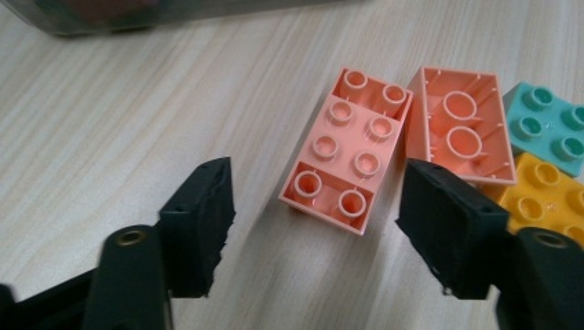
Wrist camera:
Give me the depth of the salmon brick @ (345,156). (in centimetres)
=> 11 centimetres
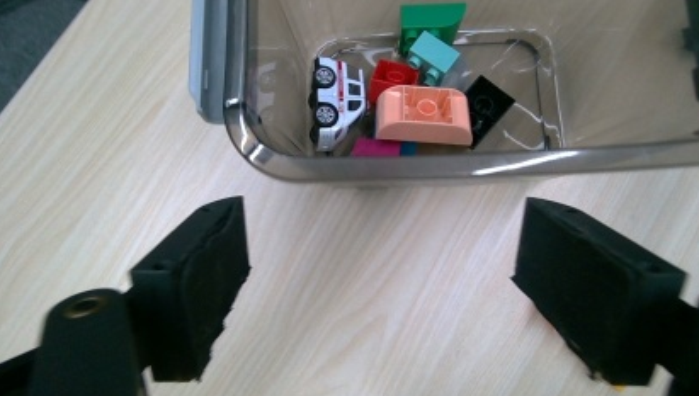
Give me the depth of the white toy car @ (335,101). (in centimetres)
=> 25 centimetres
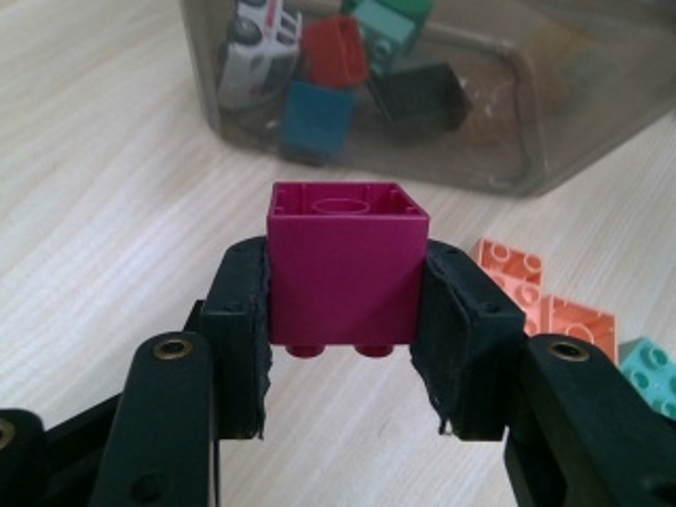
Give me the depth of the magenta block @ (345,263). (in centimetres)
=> 9 centimetres
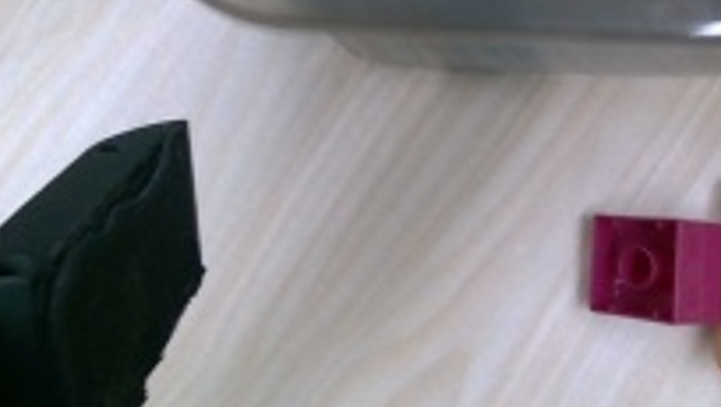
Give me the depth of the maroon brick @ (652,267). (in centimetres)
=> 23 centimetres
